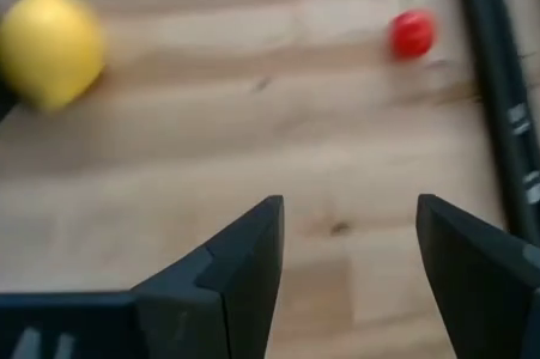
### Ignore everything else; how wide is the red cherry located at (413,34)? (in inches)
1.0 inches, roughly.

